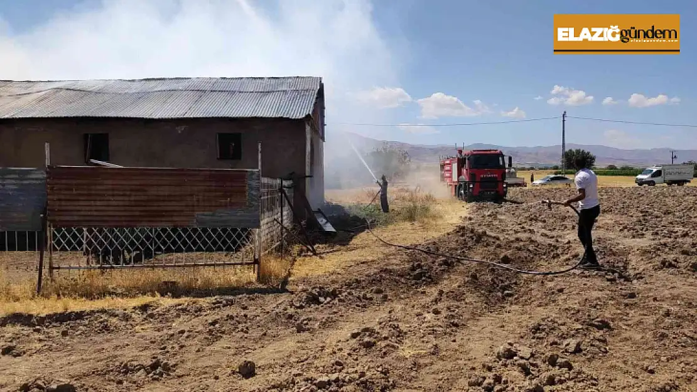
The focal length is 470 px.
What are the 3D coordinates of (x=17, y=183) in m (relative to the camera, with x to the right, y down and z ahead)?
(-5.22, -0.20, 7.35)

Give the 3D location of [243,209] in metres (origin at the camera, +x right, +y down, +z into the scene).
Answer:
(-1.73, 0.23, 7.68)

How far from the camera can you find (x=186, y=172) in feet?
24.8

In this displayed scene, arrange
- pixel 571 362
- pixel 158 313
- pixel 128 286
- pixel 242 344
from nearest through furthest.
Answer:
pixel 571 362
pixel 242 344
pixel 158 313
pixel 128 286

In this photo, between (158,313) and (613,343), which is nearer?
(613,343)

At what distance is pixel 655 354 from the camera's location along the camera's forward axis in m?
4.35

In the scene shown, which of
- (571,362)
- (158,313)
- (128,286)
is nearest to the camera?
(571,362)

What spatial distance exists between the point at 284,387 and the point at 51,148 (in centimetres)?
1452

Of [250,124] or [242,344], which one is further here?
[250,124]

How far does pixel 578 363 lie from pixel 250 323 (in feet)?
11.5

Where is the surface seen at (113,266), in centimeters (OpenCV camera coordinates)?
(-367, 111, 731)

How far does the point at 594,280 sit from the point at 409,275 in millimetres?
2788

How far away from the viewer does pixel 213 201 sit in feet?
25.0

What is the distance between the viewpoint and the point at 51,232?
7.09 meters

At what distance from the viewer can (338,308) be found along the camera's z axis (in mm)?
6129

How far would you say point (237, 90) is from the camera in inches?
679

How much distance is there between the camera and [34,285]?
702 centimetres

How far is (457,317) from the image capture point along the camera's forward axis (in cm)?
562

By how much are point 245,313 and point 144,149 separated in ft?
35.6

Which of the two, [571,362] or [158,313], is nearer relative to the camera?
[571,362]

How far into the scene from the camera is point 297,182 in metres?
13.8

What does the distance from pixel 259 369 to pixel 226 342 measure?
870 millimetres

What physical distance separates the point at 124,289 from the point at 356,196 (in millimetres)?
24658
